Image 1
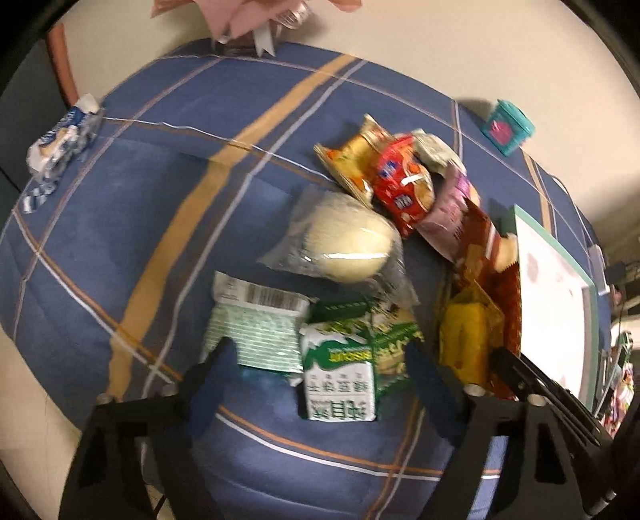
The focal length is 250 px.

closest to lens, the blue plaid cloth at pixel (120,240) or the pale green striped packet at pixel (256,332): The pale green striped packet.
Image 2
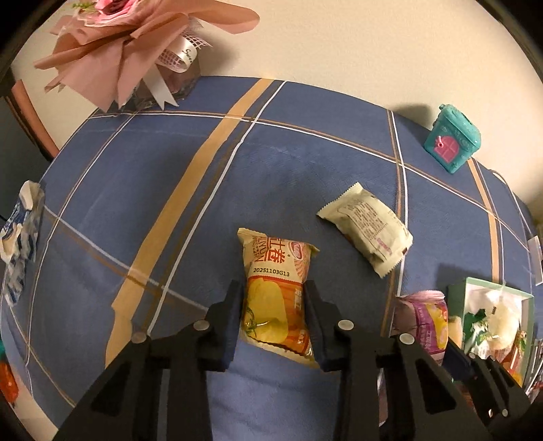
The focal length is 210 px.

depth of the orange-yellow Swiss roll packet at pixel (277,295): 11 cm.
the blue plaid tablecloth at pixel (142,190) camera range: 20 cm.
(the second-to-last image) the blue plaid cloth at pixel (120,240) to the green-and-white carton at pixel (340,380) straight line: 21 cm.
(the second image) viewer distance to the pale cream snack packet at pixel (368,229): 17 cm.
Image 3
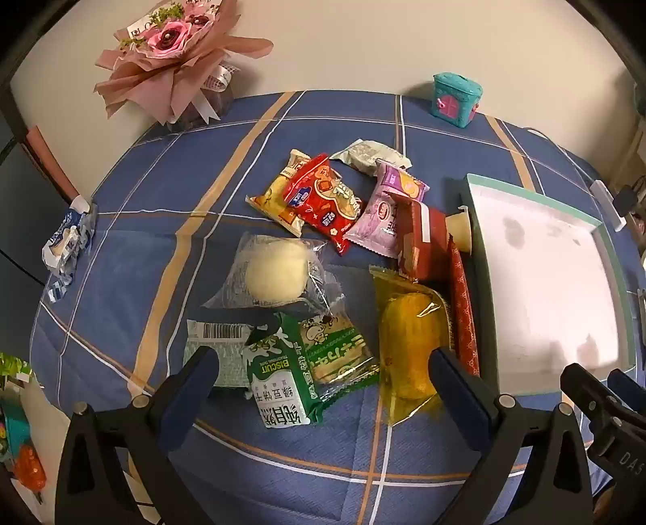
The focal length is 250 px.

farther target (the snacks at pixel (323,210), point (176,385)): The snacks at pixel (323,210).
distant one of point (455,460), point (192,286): Point (192,286).
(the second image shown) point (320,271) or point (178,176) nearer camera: Point (320,271).
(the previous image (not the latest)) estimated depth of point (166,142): 23 cm.
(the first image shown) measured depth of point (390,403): 16 cm.
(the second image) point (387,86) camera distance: 25 cm.
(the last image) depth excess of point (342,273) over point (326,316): 4 cm.
